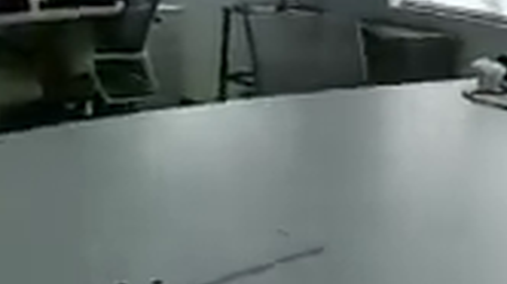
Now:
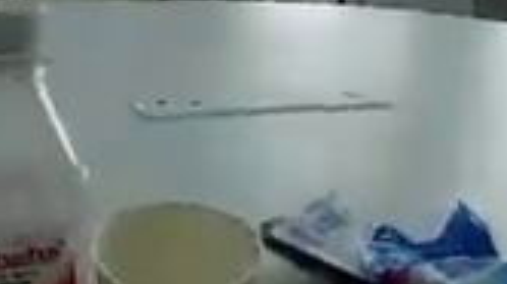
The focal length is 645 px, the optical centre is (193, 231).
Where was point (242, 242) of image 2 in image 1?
out of view
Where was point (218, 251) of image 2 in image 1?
out of view
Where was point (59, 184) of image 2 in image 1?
out of view
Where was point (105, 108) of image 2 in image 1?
out of view
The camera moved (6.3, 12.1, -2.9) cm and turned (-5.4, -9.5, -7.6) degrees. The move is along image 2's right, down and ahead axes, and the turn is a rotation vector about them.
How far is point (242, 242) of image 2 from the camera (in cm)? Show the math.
In image 1: out of view, so can't triangulate
Depth ≈ 26.8 cm
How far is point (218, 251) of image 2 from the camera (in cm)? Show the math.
In image 1: out of view, so can't triangulate
Depth ≈ 27.9 cm
